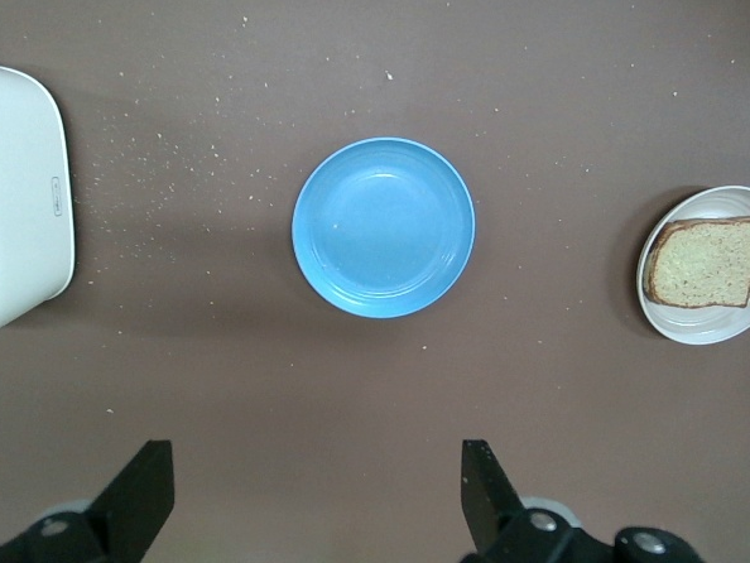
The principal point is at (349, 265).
If the camera's axes are x right, y up, z backward, what are the coordinates of the white toaster relative to the camera, in mm? Answer: (-275, 39, -390)
